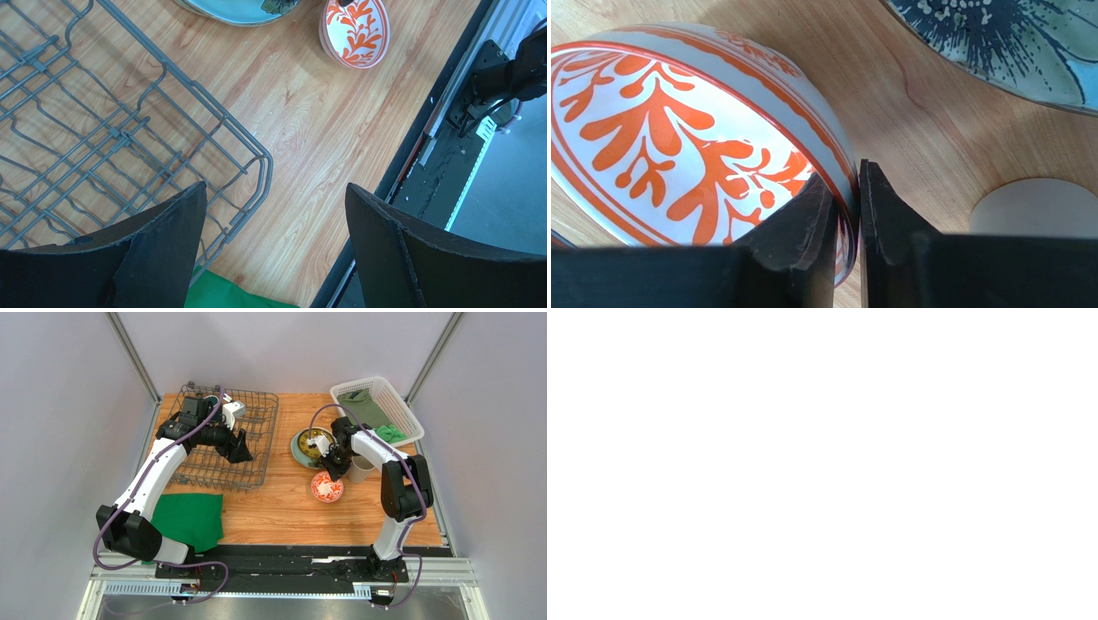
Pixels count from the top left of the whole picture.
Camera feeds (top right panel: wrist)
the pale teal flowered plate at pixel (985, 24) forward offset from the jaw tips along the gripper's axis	1.1 centimeters
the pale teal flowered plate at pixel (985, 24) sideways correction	3.8 centimeters to the right
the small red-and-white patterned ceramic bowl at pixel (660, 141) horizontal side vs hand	left
